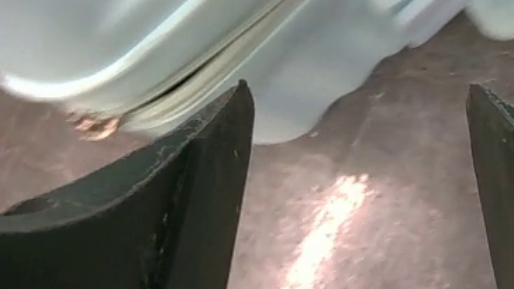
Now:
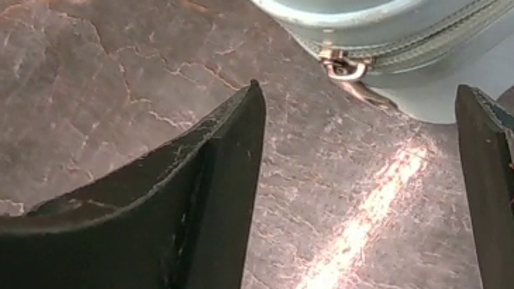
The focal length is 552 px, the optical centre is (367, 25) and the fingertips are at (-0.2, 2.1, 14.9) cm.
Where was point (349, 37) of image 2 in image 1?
[82, 103]
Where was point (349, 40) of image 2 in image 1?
[84, 106]
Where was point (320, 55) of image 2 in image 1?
[69, 123]
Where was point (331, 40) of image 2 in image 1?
[71, 108]
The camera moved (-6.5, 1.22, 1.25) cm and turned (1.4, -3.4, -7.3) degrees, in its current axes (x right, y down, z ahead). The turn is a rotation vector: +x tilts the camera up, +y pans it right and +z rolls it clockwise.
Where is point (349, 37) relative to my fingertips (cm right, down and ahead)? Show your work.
In image 1: (82, 103)
Lens distortion: small
Without the rotation = (82, 103) rotated by (-1.4, 3.4, 7.3) degrees = (113, 80)
Parallax in x = 113 - 349 = -236 px
Pixels from centre = 113 - 367 = -254 px
Depth = (focal length * move right - pixels from centre * move ahead) / parallax = (552 * (-6.5) - (-254) * 1.25) / (-236) = (-3588 - (-317.5)) / (-236) = -3270.5 / (-236) = 13.9 cm
Right of the camera = (x - centre x) * depth / focal length = (349 - 367) * 13.9 / 552 = -0.5 cm
Down from the camera = (y - centre y) * depth / focal length = (37 - 25) * 13.9 / 552 = 0.3 cm
Offset = (right, down, depth) - fingertips = (-0.5, 0.3, 13.9) - (-0.2, 2.1, 14.9) = (-0.3, -1.8, -1.0) cm
Between the fingers? no
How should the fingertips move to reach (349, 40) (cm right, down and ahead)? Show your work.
In image 1: (84, 106)
Lens distortion: small
Without the rotation = (84, 106) rotated by (-1.4, 3.4, 7.3) degrees = (115, 84)
Parallax in x = 115 - 349 = -234 px
Pixels from centre = 115 - 367 = -252 px
Depth = (focal length * move right - pixels from centre * move ahead) / parallax = (552 * (-6.5) - (-252) * 1.25) / (-234) = (-3588 - (-315)) / (-234) = -3273 / (-234) = 14.0 cm
Right of the camera = (x - centre x) * depth / focal length = (349 - 367) * 14.0 / 552 = -0.5 cm
Down from the camera = (y - centre y) * depth / focal length = (40 - 25) * 14.0 / 552 = 0.4 cm
Offset = (right, down, depth) - fingertips = (-0.5, 0.4, 14.0) - (-0.2, 2.1, 14.9) = (-0.3, -1.7, -0.9) cm
Between the fingers? maybe
